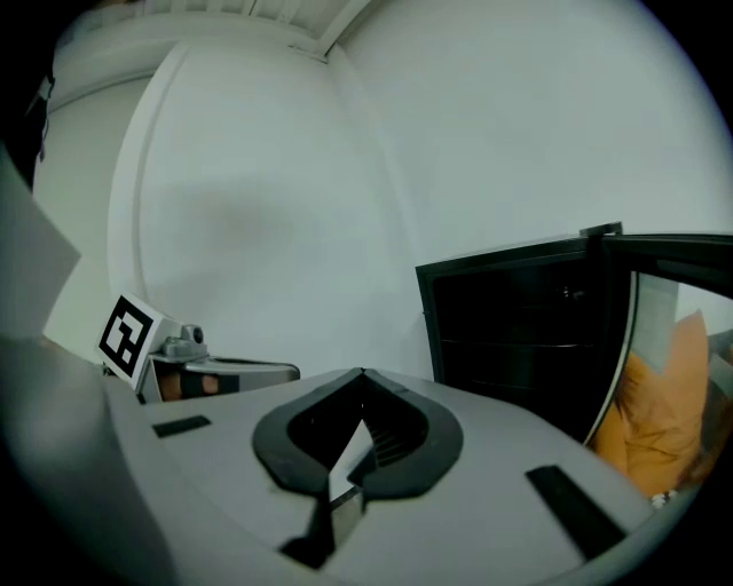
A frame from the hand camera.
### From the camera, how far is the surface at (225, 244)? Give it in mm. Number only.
418

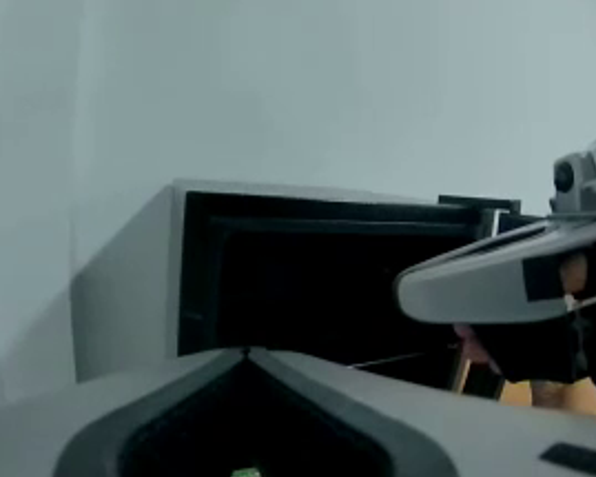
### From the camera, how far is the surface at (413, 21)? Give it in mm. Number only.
703

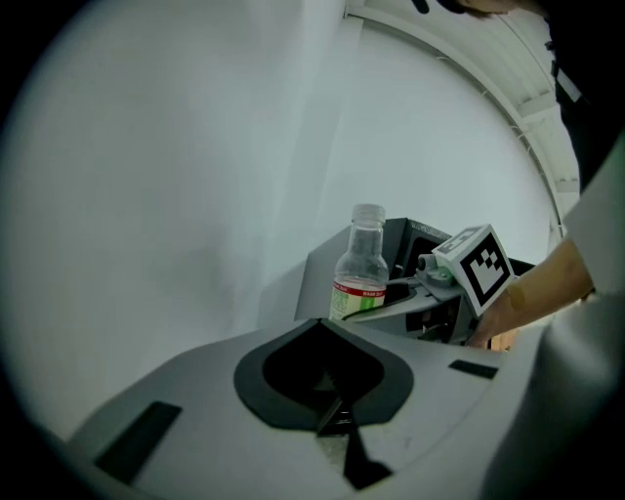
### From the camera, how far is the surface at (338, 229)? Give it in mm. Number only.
637

